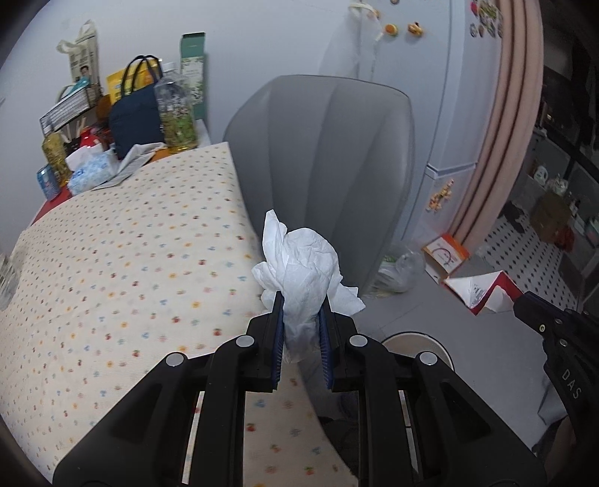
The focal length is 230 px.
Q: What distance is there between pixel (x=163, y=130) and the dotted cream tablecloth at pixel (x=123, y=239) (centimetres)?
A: The distance is about 33.7 cm.
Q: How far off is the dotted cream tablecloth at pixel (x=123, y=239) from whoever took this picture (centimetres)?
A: I'd estimate 26.4 cm.
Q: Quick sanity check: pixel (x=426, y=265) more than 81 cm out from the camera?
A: Yep
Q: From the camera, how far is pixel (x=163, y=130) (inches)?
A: Pixel (x=163, y=130) sits about 17.8 in away.
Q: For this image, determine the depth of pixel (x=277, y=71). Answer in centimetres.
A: That's 78.5 cm.
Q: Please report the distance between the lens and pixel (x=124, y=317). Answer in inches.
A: I'd say 7.2 in.
